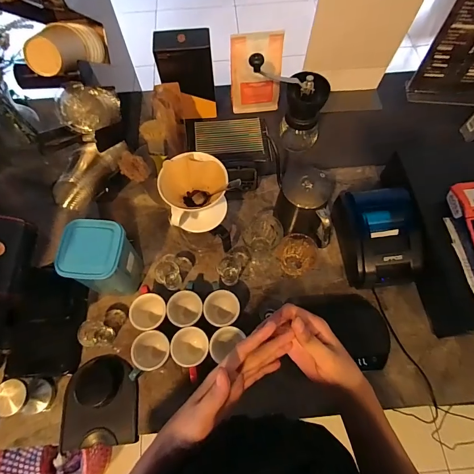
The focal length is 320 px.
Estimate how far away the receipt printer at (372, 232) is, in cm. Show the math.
Edges: (377, 188), (377, 285)
Physical span ≈ 18.9 cm
Apparent span = 285 − 188 = 97 px
Distance = focal length × physical span ÷ apparent span = 320 × 18.9 ÷ 97 = 62.4 cm
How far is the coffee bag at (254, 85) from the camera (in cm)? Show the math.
Edges: (257, 32), (257, 112)
Physical span ≈ 19.0 cm
Apparent span = 112 − 32 = 80 px
Distance = focal length × physical span ÷ apparent span = 320 × 19.0 ÷ 80 = 76.0 cm
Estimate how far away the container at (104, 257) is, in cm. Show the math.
Edges: (54, 262), (142, 262)
Physical span ≈ 16.1 cm
Apparent span = 142 − 54 = 88 px
Distance = focal length × physical span ÷ apparent span = 320 × 16.1 ÷ 88 = 58.5 cm
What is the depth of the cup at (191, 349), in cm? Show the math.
Edges: (188, 326), (188, 368)
Physical span ≈ 7.4 cm
Apparent span = 368 − 326 = 42 px
Distance = focal length × physical span ÷ apparent span = 320 × 7.4 ÷ 42 = 56.4 cm
